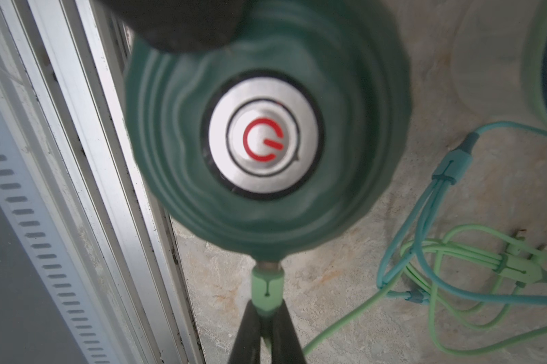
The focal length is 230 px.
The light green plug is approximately 0.01 m in width.
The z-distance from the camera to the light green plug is 0.08 m.
